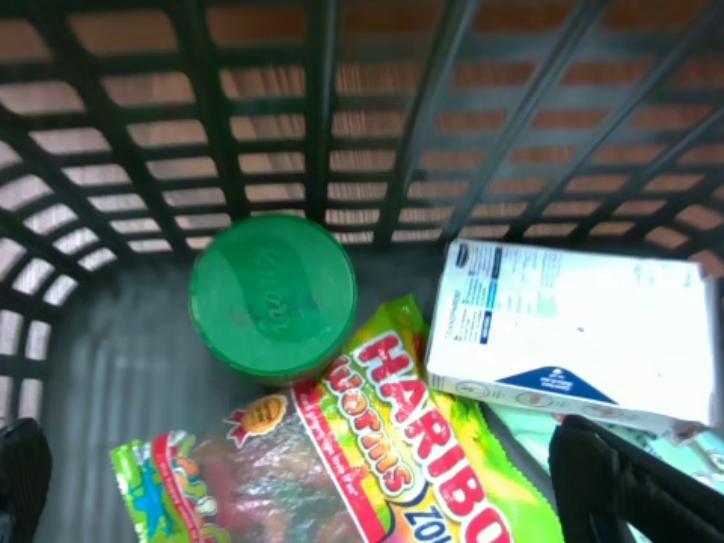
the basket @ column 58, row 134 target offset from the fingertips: 8.6 cm to the left; 4.0 cm up; 10.5 cm forward
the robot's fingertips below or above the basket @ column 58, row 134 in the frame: below
